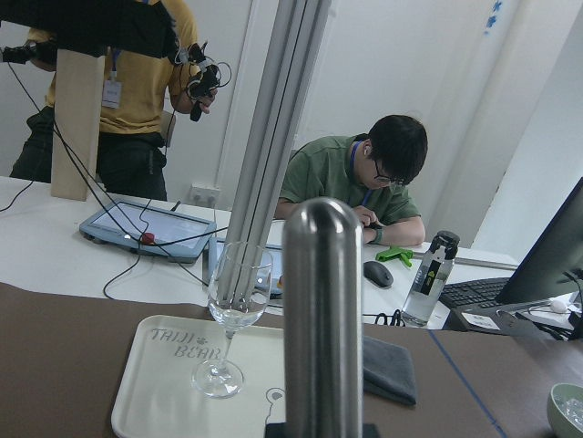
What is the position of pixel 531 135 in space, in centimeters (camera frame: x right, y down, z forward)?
(119.9, -43.0, 211.7)

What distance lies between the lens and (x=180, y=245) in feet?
3.45

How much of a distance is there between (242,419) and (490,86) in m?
2.31

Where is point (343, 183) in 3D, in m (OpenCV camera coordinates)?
(0.183, -0.133, 1.494)

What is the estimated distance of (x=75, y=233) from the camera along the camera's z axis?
1.04 metres

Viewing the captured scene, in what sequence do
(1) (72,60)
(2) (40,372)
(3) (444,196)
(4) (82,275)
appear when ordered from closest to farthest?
(2) (40,372), (4) (82,275), (1) (72,60), (3) (444,196)

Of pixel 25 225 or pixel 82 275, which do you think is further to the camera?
pixel 25 225

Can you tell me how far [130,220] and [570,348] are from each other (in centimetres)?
108.2

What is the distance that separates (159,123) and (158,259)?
0.80 m

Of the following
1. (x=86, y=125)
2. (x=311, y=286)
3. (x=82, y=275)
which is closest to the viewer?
(x=311, y=286)

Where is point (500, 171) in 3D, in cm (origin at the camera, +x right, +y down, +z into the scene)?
(108.5, -26.2, 220.5)

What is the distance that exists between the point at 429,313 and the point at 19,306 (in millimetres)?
842

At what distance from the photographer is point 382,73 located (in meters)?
2.46

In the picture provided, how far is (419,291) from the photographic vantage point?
3.310ft

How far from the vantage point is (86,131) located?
1132 mm

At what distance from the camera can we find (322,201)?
10.2cm

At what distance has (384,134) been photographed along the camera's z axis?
134.3 cm

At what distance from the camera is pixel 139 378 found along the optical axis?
0.55m

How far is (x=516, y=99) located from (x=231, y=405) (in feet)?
7.17

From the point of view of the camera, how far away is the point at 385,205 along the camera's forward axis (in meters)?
1.56

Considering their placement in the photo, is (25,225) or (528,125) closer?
(25,225)

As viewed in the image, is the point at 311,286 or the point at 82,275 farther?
the point at 82,275

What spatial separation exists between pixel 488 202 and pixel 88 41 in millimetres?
1996
